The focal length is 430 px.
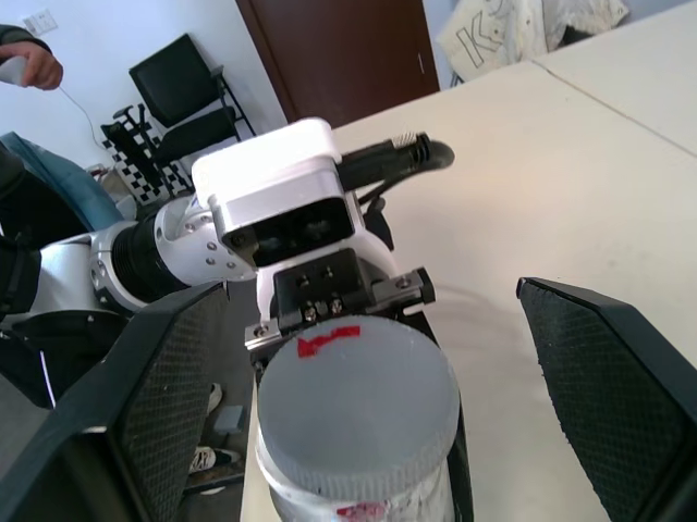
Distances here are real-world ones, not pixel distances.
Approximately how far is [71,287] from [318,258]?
0.667ft

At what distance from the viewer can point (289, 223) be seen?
12.9cm

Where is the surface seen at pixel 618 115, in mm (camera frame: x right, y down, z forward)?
(291, -148, 445)

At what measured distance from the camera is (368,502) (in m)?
0.084

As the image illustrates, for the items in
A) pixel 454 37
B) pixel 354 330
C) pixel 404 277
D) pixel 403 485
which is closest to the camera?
pixel 403 485

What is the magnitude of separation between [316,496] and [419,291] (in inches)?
3.12

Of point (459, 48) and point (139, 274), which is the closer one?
point (139, 274)

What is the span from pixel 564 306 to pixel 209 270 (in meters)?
0.205

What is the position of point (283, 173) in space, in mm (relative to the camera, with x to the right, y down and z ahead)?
(-17, -24, 124)

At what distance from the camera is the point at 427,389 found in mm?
97

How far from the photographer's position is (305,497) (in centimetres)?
8.8

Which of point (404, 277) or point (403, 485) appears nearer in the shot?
point (403, 485)

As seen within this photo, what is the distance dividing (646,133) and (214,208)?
446 mm

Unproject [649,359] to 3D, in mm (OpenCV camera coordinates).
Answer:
(46, 15, 62)

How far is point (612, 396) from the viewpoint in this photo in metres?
0.068

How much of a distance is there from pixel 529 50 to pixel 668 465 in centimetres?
122.0

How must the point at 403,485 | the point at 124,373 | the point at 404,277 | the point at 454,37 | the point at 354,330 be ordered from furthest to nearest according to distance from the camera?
the point at 454,37 → the point at 404,277 → the point at 354,330 → the point at 403,485 → the point at 124,373

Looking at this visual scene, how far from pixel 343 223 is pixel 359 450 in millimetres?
71

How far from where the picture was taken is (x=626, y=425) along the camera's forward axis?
0.212 feet

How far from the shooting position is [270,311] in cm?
17.2

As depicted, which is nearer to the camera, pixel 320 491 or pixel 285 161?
pixel 320 491

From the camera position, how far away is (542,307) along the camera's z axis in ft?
0.299

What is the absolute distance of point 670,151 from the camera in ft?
1.233
